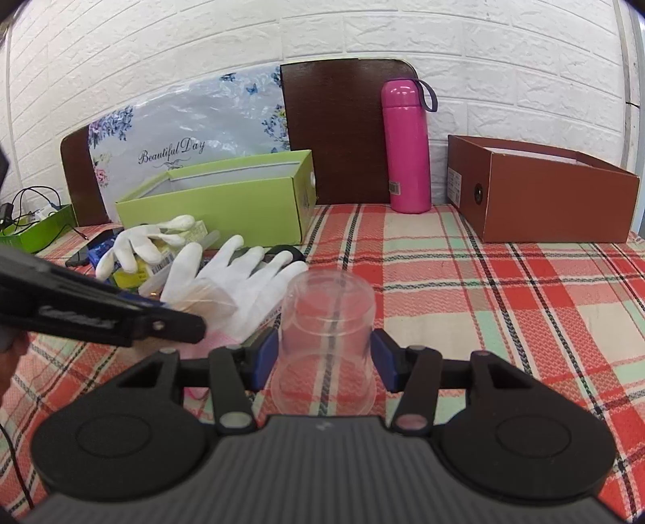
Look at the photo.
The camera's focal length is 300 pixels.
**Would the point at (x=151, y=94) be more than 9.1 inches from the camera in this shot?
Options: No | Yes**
Yes

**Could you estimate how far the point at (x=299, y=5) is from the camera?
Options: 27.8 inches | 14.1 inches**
14.1 inches

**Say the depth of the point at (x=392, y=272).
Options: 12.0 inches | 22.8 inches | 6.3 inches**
12.0 inches

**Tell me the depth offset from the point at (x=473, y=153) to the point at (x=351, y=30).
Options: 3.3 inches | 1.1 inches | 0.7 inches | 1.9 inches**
1.9 inches

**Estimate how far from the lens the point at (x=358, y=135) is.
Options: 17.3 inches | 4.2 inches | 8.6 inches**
17.3 inches

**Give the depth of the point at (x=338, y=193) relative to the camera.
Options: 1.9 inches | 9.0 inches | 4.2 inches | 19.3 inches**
19.3 inches

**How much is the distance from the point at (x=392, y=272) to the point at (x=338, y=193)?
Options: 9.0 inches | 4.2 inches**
9.0 inches

